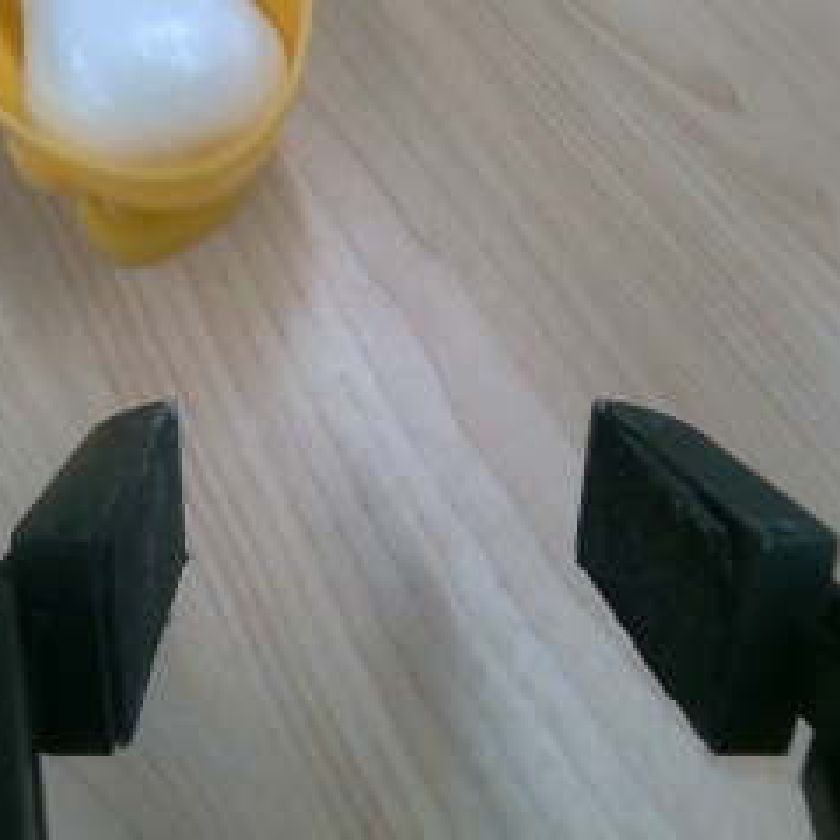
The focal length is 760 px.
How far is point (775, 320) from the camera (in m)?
0.179
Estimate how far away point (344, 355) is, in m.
0.175
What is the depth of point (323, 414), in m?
0.171
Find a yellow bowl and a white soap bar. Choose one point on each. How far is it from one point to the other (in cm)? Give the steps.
Yellow bowl: pixel (152, 204), depth ≈ 14.2 cm
White soap bar: pixel (152, 71), depth ≈ 13.5 cm
Offset across the image ≈ 2.2 cm
Depth offset = 14.2 − 13.5 = 0.7 cm
Total distance = √(offset across the image² + depth offset²) = √(2.2² + 0.7²) = 2.3 cm
